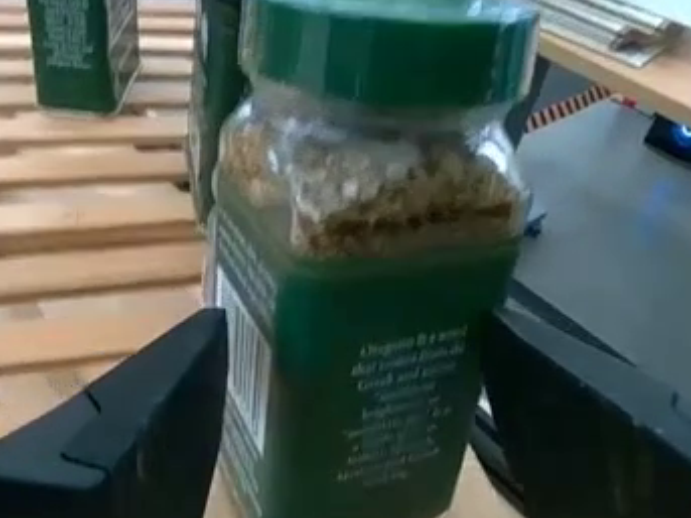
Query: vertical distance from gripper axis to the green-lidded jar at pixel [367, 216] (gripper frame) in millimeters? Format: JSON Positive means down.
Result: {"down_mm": -28}
